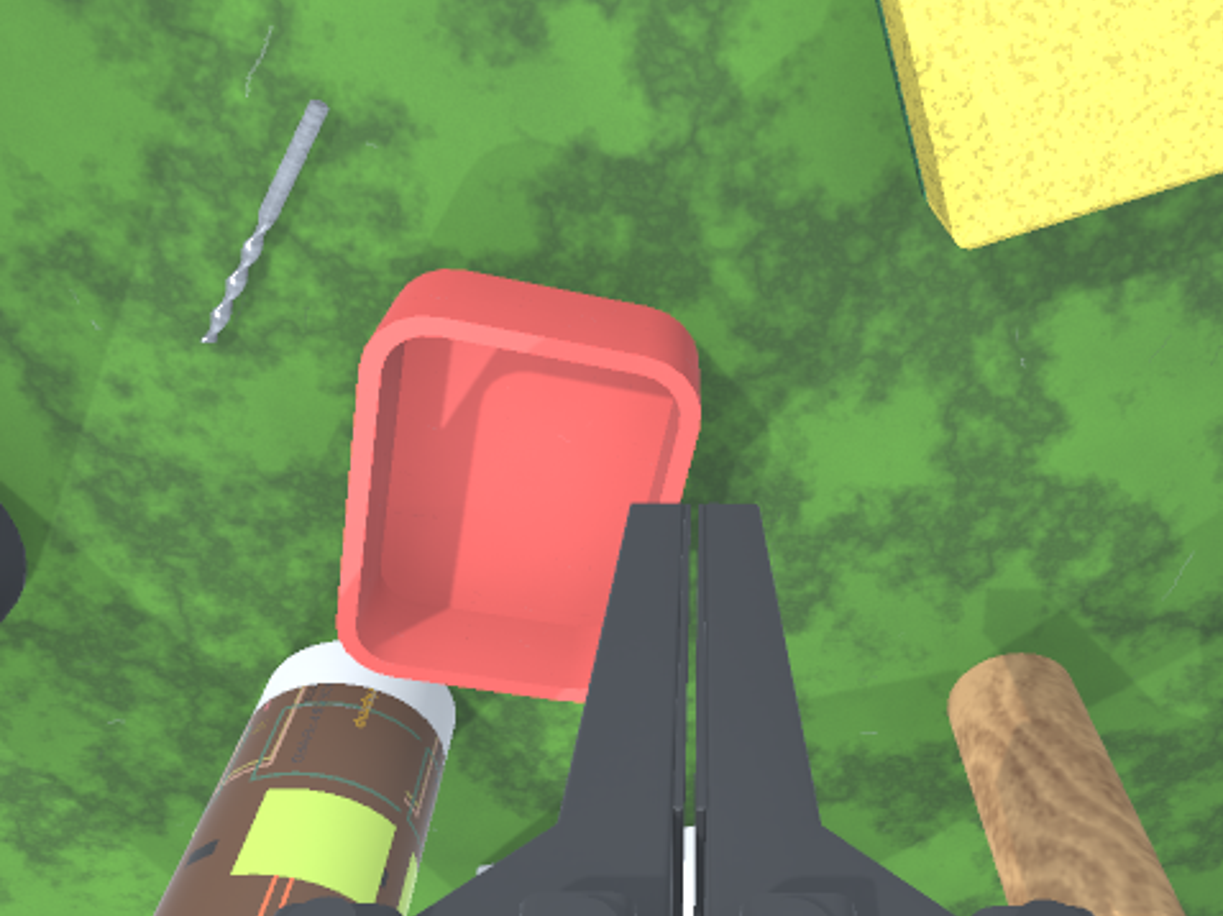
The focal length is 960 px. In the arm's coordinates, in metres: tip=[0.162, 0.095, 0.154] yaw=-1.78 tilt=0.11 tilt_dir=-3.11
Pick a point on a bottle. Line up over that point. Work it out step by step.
Bottle: at (290, 832)
Spot straight below the gripper: (684, 217)
Error right in the image ≈ -0.085 m
Error up in the image ≈ -0.122 m
Image right, in the arm's axes = (cos(yaw), sin(yaw)) = (cos(-1.78), sin(-1.78)) = (-0.208, -0.978)
Image up, in the arm's axes = (-sin(yaw), cos(yaw)) = (0.978, -0.208)
Move = error right · image right + error up · image up = -0.085 · (-0.208, -0.978) + (-0.122) · (0.978, -0.208) = (-0.102, 0.109) m
Target = tip + move = (0.162, 0.095) + (-0.102, 0.109) = (0.060, 0.204) m
Distance to move = √((-0.102)² + 0.109²) = 0.149 m
Lined up already (within 0.02 m)? 0.149 ≥ 0.02, so no
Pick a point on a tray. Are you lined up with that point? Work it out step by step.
Tray: at (505, 477)
Spot straight below the gripper: (684, 217)
Error right in the image ≈ -0.043 m
Error up in the image ≈ -0.066 m
Image right, in the arm's axes = (cos(yaw), sin(yaw)) = (cos(-1.78), sin(-1.78)) = (-0.208, -0.978)
Image up, in the arm's axes = (-sin(yaw), cos(yaw)) = (0.978, -0.208)
Move = error right · image right + error up · image up = -0.043 · (-0.208, -0.978) + (-0.066) · (0.978, -0.208) = (-0.056, 0.056) m
Target = tip + move = (0.162, 0.095) + (-0.056, 0.056) = (0.106, 0.151) m
Distance to move = √((-0.056)² + 0.056²) = 0.079 m
Lined up (within 0.02 m)? 0.079 ≥ 0.02, so no
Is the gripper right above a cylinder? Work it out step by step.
Cylinder: at (1065, 814)
Spot straight below the gripper: (684, 217)
Error right in the image ≈ 0.091 m
Error up in the image ≈ -0.130 m
Image right, in the arm's axes = (cos(yaw), sin(yaw)) = (cos(-1.78), sin(-1.78)) = (-0.208, -0.978)
Image up, in the arm's axes = (-sin(yaw), cos(yaw)) = (0.978, -0.208)
Move = error right · image right + error up · image up = 0.091 · (-0.208, -0.978) + (-0.130) · (0.978, -0.208) = (-0.146, -0.062) m
Target = tip + move = (0.162, 0.095) + (-0.146, -0.062) = (0.016, 0.033) m
Distance to move = √((-0.146)² + (-0.062)²) = 0.159 m
Lined up (within 0.02 m)? 0.159 ≥ 0.02, so no
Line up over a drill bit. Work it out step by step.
Drill bit: at (269, 211)
Spot straight below the gripper: (684, 217)
Error right in the image ≈ -0.087 m
Error up in the image ≈ 0.002 m
Image right, in the arm's axes = (cos(yaw), sin(yaw)) = (cos(-1.78), sin(-1.78)) = (-0.208, -0.978)
Image up, in the arm's axes = (-sin(yaw), cos(yaw)) = (0.978, -0.208)
Move = error right · image right + error up · image up = -0.087 · (-0.208, -0.978) + 0.002 · (0.978, -0.208) = (0.020, 0.085) m
Target = tip + move = (0.162, 0.095) + (0.020, 0.085) = (0.182, 0.180) m
Distance to move = √(0.020² + 0.085²) = 0.087 m
Lined up already (within 0.02 m)? 0.087 ≥ 0.02, so no
